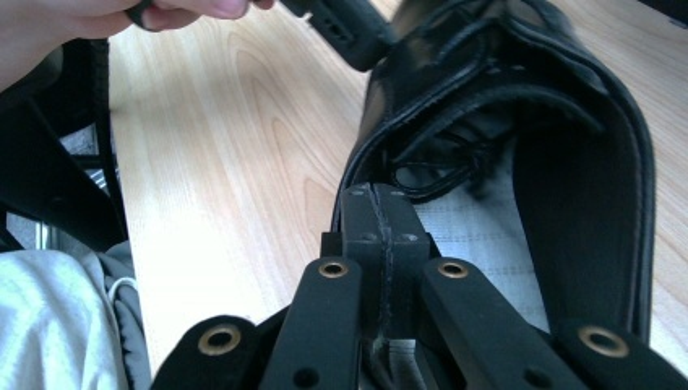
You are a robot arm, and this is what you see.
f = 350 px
By what amount is the spot at (338,156) deeper than the spot at (451,324)?
A. 1.535 metres
B. 0.163 metres
C. 0.727 metres
D. 0.344 metres
B. 0.163 metres
Need to know if the spot at (356,311) is further from the camera than the spot at (184,75).
A. No
B. Yes
A. No
Give me the direct distance from the spot at (77,223) to the spot at (221,101).
A. 0.178 metres
B. 0.096 metres
C. 0.052 metres
A. 0.178 metres
please estimate depth for the spot at (77,223)
A. 0.550 metres
B. 0.968 metres
C. 0.313 metres
D. 0.178 metres
C. 0.313 metres
How far is it from the spot at (278,228) over to the spot at (184,75)?
A. 0.056 metres
B. 0.328 metres
C. 0.101 metres
D. 0.182 metres
D. 0.182 metres
Ranking the spot at (278,228) and the spot at (221,101) by distance from the camera, which comes out farther?
A. the spot at (221,101)
B. the spot at (278,228)
A. the spot at (221,101)
